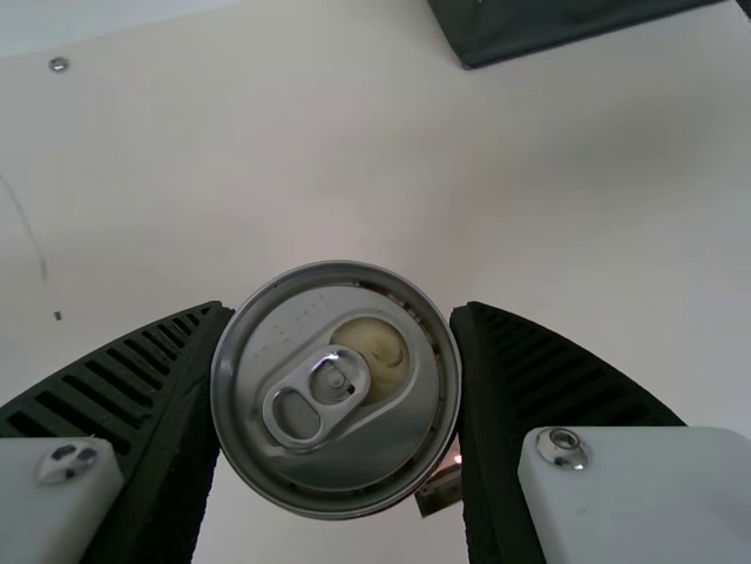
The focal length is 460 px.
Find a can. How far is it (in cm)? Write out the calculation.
Pixel: (323, 464)
Edge pixels: (336, 262), (336, 519)
Span in pixels = 519 − 262 = 257 px
Real span ≈ 5.5 cm
Depth = focal length × real span ÷ span in pixels = 460 × 5.5 ÷ 257 = 9.8 cm
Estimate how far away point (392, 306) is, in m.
0.106
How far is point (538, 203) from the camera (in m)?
0.361
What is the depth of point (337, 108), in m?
0.371
